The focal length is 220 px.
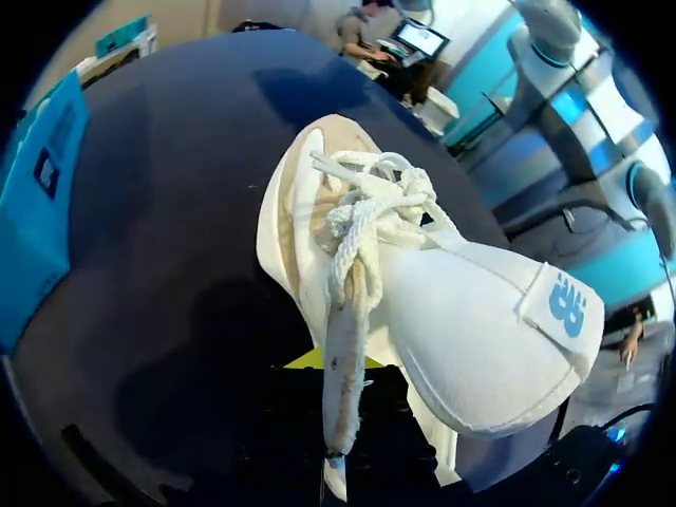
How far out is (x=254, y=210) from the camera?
8.20 inches

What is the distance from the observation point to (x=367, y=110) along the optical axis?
0.344 m

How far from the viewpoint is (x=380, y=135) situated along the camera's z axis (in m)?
0.324

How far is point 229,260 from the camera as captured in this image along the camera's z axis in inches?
7.28

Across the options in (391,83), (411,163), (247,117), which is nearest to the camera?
(247,117)

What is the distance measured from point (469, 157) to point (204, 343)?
92.8cm

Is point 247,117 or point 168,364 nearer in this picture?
point 168,364

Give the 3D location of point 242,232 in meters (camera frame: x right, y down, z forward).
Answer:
(-0.088, -0.025, 0.197)

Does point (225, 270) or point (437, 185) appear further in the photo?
point (437, 185)

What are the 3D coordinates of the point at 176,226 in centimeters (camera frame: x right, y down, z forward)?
(-15.4, -3.1, 17.5)

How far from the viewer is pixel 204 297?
166 mm

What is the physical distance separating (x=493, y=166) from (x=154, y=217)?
0.851 metres

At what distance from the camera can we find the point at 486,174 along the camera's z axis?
1.932 ft

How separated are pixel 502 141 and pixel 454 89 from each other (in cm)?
175.0

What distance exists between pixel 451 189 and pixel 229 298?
370 millimetres

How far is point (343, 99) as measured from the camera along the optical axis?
1.098ft

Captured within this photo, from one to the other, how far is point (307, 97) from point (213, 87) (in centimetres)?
17.0

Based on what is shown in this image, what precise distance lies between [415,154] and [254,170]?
0.268 metres

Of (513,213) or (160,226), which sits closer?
(160,226)

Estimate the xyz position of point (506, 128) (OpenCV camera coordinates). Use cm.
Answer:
(57.6, -44.1, 48.8)

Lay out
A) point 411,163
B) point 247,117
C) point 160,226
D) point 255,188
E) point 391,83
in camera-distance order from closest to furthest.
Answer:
point 160,226 → point 255,188 → point 247,117 → point 411,163 → point 391,83

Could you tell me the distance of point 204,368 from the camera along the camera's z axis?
146 mm

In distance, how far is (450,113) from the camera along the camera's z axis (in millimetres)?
1373
